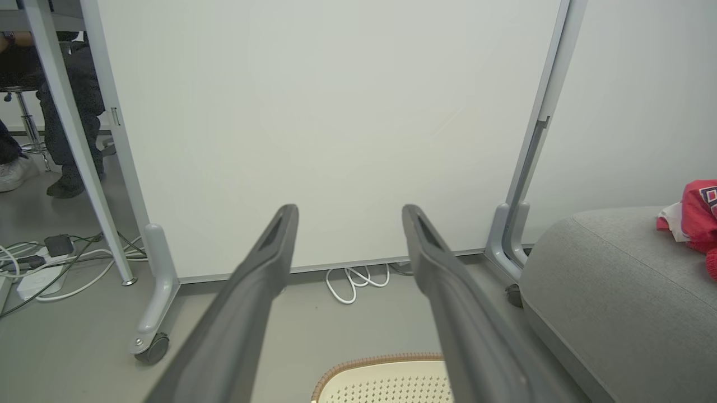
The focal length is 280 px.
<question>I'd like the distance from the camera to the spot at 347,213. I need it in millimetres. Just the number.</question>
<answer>729</answer>
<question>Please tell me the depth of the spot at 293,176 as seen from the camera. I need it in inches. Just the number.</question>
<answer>25.9</answer>
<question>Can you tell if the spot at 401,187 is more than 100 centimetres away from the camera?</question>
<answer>no</answer>
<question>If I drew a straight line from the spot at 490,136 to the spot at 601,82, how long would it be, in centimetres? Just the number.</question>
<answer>34.7</answer>
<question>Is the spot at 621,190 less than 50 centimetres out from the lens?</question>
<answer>no</answer>
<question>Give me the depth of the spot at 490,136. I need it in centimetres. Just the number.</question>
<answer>72.0</answer>
